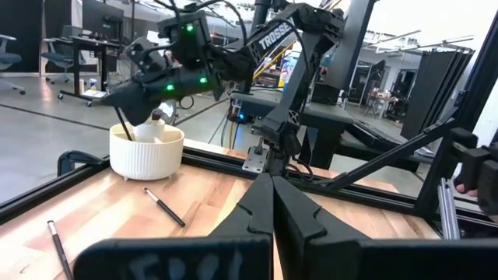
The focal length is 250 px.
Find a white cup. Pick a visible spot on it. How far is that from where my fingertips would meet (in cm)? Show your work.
Where the fingertips would meet: pixel (274, 186), depth ≈ 11.0 cm
White cup: pixel (145, 152), depth ≈ 48.3 cm
Forward = object depth - fingertip depth = 48.3 - 11.0 = 37.3 cm
Right of the fingertips ≈ -21.2 cm
Down from the fingertips ≈ 0.1 cm
Distance = √(forward² + right² + down²) = √(37.3² + (-21.2)² + 0.1²) = 42.9 cm
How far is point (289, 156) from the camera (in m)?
0.616
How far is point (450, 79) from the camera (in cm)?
322.0
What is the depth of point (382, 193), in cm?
62.9
